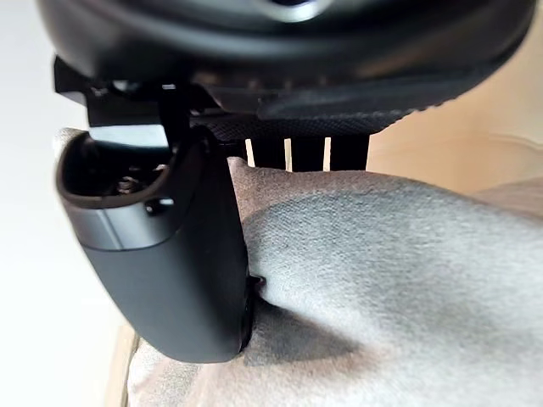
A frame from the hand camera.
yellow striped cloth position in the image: Not in frame
